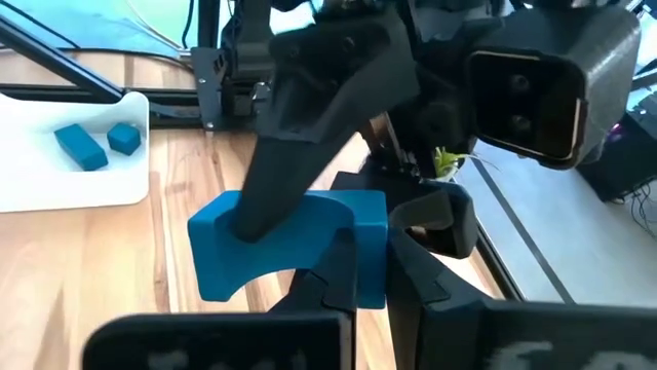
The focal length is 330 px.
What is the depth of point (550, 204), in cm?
225.8
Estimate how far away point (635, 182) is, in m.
2.182
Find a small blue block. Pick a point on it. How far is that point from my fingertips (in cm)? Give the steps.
Where the fingertips would meet: pixel (366, 243), depth ≈ 10.9 cm
Small blue block: pixel (78, 144), depth ≈ 43.3 cm
Ahead = object depth - fingertip depth = 43.3 - 10.9 = 32.4 cm
Right of the fingertips ≈ -34.6 cm
Down from the fingertips ≈ -7.4 cm
Total distance = √(ahead² + right² + down²) = √(32.4² + (-34.6)² + (-7.4)²) = 48.0 cm
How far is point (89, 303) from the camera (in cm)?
36.5
